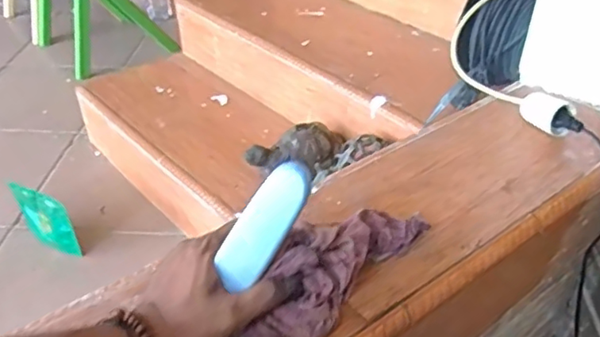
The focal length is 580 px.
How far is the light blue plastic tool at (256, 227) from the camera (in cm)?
43.4
